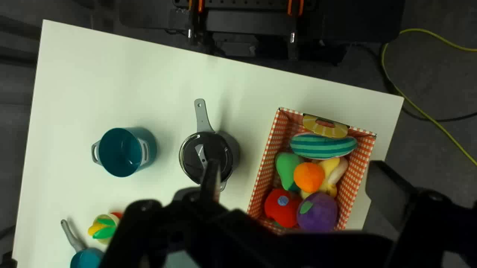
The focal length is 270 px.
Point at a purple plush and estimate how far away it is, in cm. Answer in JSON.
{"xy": [319, 214], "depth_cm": 49.1}
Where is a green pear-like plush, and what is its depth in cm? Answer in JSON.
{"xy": [287, 169], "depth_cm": 54.8}
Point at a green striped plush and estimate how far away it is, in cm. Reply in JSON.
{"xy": [323, 145], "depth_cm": 47.9}
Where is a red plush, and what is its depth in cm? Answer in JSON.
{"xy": [282, 208], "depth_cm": 55.2}
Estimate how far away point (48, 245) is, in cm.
80.5
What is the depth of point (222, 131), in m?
0.638
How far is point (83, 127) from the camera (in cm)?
73.6
